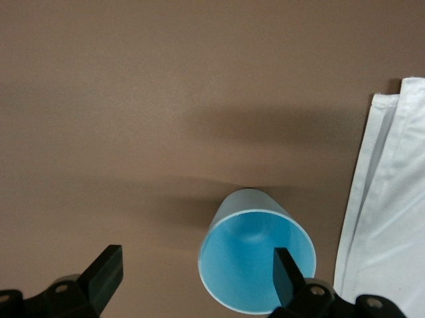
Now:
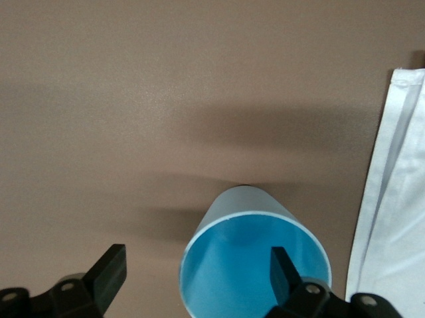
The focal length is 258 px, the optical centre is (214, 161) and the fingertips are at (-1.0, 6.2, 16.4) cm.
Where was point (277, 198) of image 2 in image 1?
[276, 199]
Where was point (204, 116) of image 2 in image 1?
[211, 116]
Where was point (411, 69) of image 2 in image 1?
[387, 94]
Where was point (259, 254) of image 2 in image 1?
[260, 245]
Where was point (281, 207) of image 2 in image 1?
[280, 207]
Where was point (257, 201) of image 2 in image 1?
[260, 202]
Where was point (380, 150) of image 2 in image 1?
[362, 160]
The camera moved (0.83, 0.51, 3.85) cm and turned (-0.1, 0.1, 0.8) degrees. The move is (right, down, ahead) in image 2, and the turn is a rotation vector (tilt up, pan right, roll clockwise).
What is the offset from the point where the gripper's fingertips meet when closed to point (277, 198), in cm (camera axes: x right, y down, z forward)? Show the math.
In image 1: (276, 199)
Lens distortion: small
With the camera's turn undone = (276, 199) rotated by (0.1, -0.1, -0.8) degrees = (276, 198)
Disparity in x = 276 - 277 = -1 px, too small to triangulate
Depth by eye ~ 20.6 cm
Right of the camera = (x - centre x) * depth / focal length = (277 - 214) * 20.6 / 258 = 5.0 cm
Down from the camera = (y - centre y) * depth / focal length = (198 - 161) * 20.6 / 258 = 3.0 cm
Offset = (right, down, depth) - fingertips = (5.0, 3.0, 20.6) - (-1.0, 6.2, 16.4) = (6.0, -3.2, 4.2) cm
Between the fingers? no
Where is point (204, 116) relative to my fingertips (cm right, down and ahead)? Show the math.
In image 1: (211, 116)
Lens distortion: too large to triangulate
Depth by eye ~ 19.8 cm
Right of the camera = (x - centre x) * depth / focal length = (204 - 214) * 19.8 / 258 = -0.8 cm
Down from the camera = (y - centre y) * depth / focal length = (116 - 161) * 19.8 / 258 = -3.5 cm
Offset = (right, down, depth) - fingertips = (-0.8, -3.5, 19.8) - (-1.0, 6.2, 16.4) = (0.2, -9.7, 3.4) cm
Between the fingers? no
